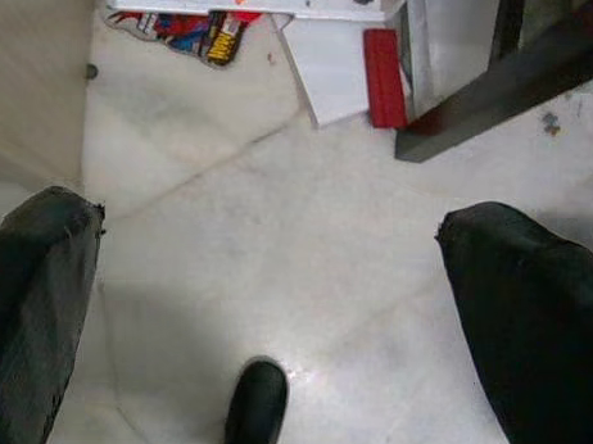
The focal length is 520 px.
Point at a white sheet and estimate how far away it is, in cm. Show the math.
Location: (330, 68)
Endpoints: (322, 20), (327, 123)
Apparent size = sqrt((327 - 322)^2 + (123 - 20)^2) = 103 px
Actual size ≈ 14.0 cm
Distance = focal length * actual size / apparent size = 520 * 14.0 / 103 = 70.7 cm
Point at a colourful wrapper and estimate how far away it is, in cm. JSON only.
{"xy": [197, 32], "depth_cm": 69.6}
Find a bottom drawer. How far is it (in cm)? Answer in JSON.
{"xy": [203, 3], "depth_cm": 65.9}
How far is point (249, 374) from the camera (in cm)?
65.1
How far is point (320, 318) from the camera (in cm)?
67.7
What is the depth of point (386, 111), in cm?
68.4
